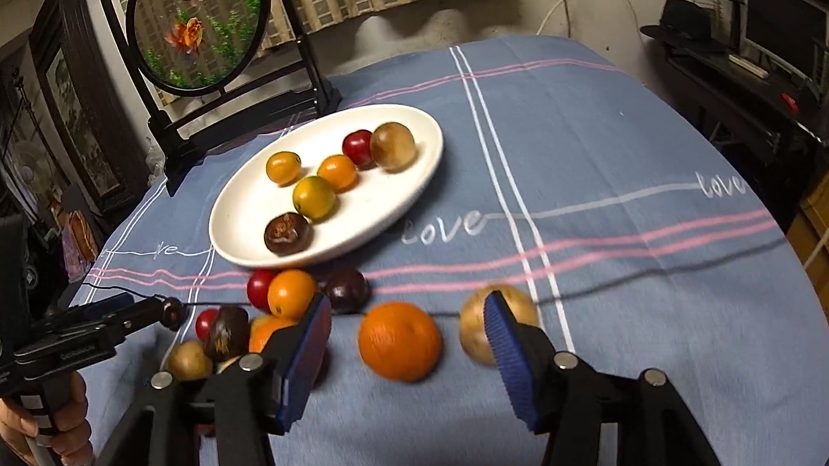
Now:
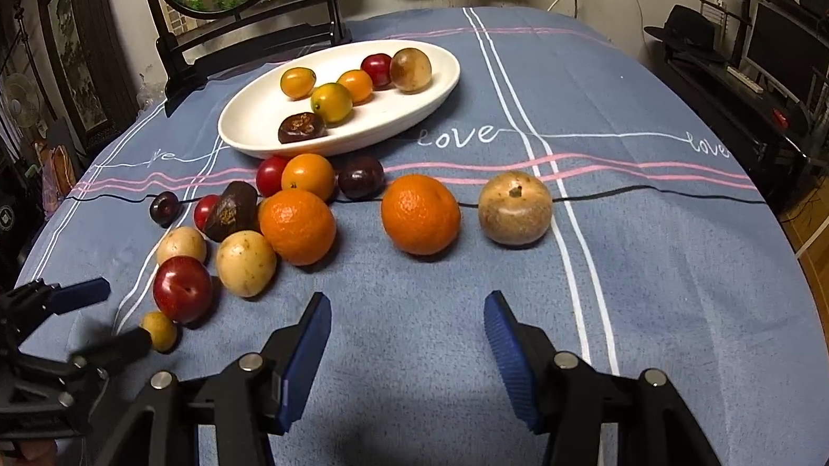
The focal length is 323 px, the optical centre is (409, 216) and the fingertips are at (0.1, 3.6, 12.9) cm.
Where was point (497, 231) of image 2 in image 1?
[476, 356]
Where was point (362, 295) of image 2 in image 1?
[351, 419]
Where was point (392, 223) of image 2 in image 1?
[369, 360]
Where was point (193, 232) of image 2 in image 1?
[197, 347]
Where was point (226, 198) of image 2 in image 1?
[219, 323]
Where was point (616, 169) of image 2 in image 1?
[614, 255]
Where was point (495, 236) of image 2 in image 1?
[476, 358]
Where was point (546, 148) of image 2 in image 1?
[536, 238]
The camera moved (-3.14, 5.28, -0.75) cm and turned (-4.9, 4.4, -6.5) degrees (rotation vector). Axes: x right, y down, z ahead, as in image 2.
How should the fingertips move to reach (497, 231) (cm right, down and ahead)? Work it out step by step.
In image 1: (476, 356)
Lens distortion: too large to triangulate
Depth by eye: about 16.4 cm
Right of the camera = (x - centre x) * depth / focal length = (497 - 409) * 16.4 / 323 = 4.5 cm
Down from the camera = (y - centre y) * depth / focal length = (231 - 216) * 16.4 / 323 = 0.8 cm
From the fingertips = (right, down, depth) - fingertips = (4.5, 0.8, 16.4) - (0.1, 3.6, 12.9) = (4.4, -2.8, 3.5) cm
Between the fingers? no
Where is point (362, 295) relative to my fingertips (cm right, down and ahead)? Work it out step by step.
In image 1: (351, 419)
Lens distortion: too large to triangulate
Depth by eye: about 16.9 cm
Right of the camera = (x - centre x) * depth / focal length = (362 - 409) * 16.9 / 323 = -2.5 cm
Down from the camera = (y - centre y) * depth / focal length = (295 - 216) * 16.9 / 323 = 4.1 cm
From the fingertips = (right, down, depth) - fingertips = (-2.5, 4.1, 16.9) - (0.1, 3.6, 12.9) = (-2.6, 0.5, 4.0) cm
Between the fingers? no
